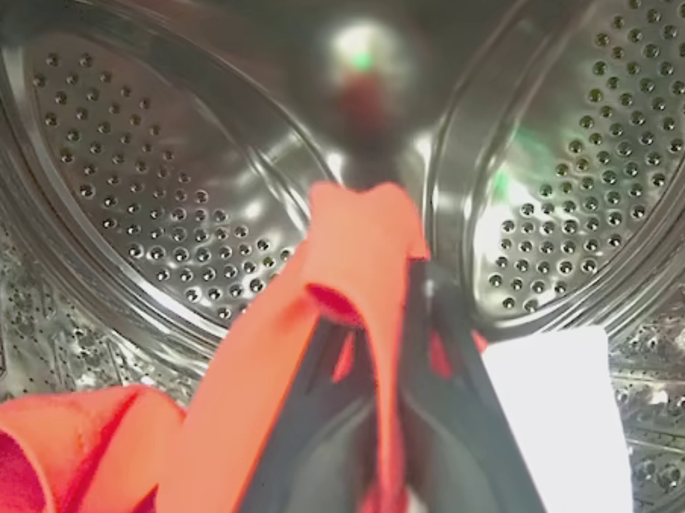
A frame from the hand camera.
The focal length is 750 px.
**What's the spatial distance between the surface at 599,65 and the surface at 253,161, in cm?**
22.8

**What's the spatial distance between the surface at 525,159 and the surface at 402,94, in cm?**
9.1

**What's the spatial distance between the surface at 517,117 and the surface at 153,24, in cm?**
23.3

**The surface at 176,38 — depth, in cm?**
45.5

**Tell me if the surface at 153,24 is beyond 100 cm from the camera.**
no

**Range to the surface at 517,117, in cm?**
45.4

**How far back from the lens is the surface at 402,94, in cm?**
44.4

